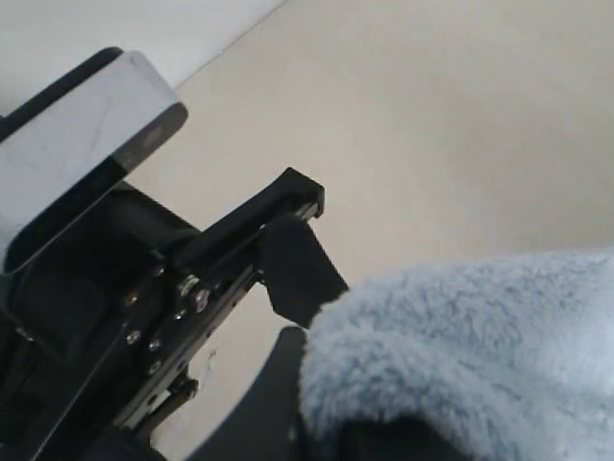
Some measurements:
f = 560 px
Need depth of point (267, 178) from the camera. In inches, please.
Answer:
24.3
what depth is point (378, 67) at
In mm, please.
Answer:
636
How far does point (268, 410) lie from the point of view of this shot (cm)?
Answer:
8.3
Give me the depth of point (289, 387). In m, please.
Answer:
0.090
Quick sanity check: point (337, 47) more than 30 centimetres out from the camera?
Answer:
yes
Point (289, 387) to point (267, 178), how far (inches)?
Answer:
21.1
